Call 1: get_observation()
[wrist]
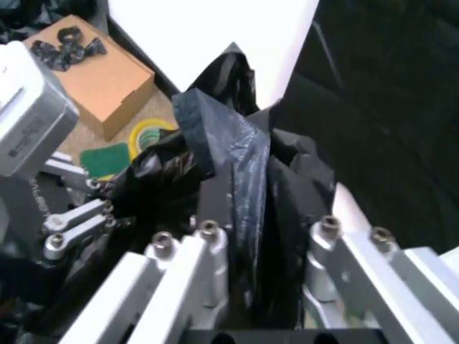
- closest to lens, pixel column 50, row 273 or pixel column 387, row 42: pixel column 50, row 273
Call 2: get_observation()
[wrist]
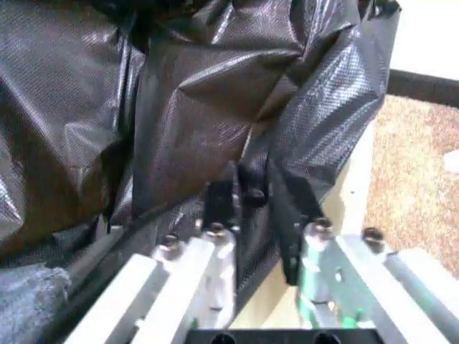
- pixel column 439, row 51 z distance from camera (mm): 401
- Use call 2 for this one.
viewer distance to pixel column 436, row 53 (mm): 405
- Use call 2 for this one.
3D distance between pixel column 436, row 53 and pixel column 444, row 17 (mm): 62
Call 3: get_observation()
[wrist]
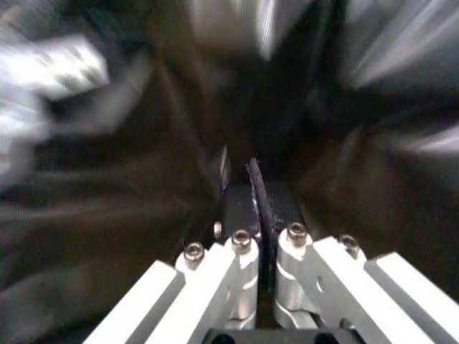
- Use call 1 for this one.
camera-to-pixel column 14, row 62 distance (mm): 113
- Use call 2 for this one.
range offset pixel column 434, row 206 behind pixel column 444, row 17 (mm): 72
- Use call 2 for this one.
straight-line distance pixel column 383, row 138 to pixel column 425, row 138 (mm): 83
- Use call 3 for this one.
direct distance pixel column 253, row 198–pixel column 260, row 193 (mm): 4
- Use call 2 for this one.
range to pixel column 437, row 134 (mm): 463
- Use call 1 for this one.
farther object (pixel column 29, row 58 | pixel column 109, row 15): pixel column 109, row 15
